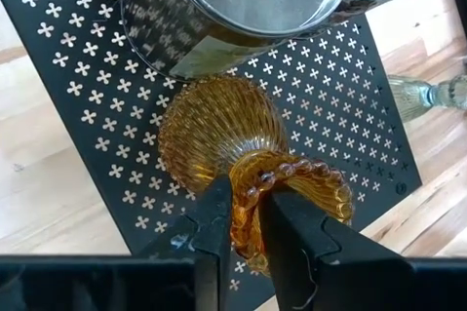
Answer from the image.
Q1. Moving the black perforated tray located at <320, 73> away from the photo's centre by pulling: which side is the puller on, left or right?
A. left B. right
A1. B

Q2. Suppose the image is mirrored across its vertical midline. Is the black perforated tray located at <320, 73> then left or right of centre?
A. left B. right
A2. A

